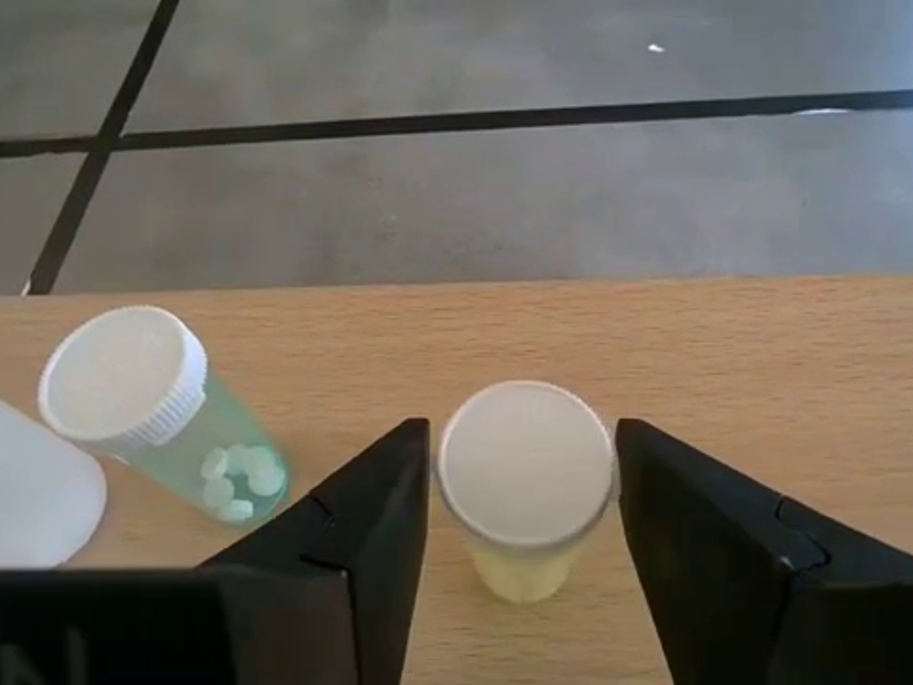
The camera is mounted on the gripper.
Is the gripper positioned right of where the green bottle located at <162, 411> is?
Yep.
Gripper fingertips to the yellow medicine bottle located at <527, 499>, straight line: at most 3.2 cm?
Yep.
